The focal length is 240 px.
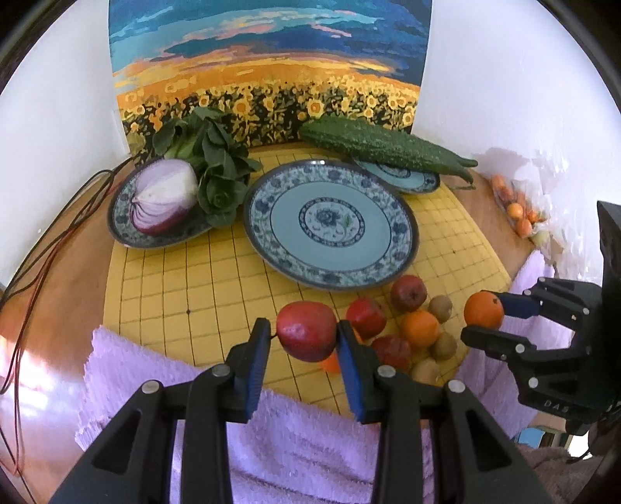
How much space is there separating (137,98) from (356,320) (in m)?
0.348

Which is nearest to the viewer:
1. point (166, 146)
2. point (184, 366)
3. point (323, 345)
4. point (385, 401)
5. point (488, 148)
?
point (385, 401)

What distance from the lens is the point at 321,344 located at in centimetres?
10.0

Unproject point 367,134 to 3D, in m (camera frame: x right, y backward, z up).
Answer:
(0.087, -0.263, 0.167)

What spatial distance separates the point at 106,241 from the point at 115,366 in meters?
0.153

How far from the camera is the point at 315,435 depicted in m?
0.127

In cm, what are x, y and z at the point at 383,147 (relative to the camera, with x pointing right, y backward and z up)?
(10.6, -26.3, 14.9)

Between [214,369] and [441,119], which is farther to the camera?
[441,119]

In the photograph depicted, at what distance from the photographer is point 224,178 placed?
195 mm

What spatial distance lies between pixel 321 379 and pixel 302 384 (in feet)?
0.047

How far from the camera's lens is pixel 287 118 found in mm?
301

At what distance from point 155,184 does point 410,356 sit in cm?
25.8

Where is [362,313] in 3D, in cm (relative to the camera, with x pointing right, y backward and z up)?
(4.3, -15.9, -3.4)

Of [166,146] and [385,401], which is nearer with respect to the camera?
[385,401]

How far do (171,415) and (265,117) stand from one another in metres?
0.346

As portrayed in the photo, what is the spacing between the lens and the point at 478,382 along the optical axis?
0.144m

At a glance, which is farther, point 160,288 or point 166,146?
point 166,146

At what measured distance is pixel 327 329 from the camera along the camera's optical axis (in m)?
0.103

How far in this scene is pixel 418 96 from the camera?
1.067 ft

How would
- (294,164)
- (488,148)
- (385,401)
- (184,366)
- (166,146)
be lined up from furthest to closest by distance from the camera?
(488,148) > (294,164) > (166,146) > (184,366) > (385,401)

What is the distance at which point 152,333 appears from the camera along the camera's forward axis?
0.161m

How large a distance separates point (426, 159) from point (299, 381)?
1.007 feet

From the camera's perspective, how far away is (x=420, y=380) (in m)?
0.140
